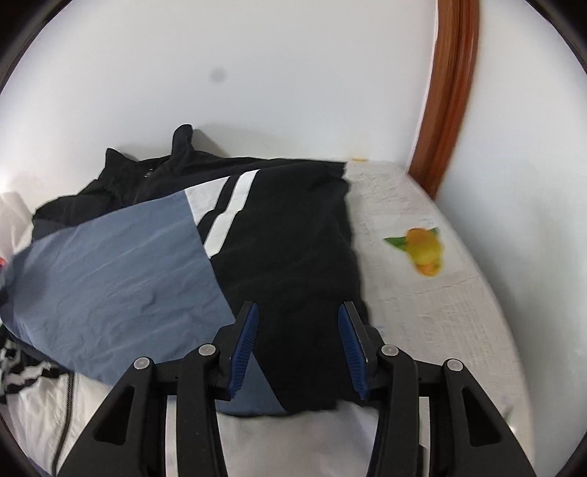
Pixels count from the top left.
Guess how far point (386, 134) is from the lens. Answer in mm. 369mm
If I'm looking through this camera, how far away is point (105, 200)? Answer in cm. 27.2cm
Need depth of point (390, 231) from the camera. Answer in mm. 269mm
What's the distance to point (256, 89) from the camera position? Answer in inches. 11.2in
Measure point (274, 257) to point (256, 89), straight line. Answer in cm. 27.6cm
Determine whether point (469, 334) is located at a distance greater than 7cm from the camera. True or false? true
